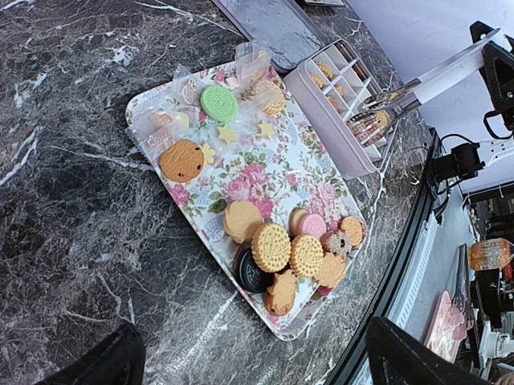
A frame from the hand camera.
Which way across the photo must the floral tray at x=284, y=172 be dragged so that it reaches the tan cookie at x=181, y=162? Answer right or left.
left
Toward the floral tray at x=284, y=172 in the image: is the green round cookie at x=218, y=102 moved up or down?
down
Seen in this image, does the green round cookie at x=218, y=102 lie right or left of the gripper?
left
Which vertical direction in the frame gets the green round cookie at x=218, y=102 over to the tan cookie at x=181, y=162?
down
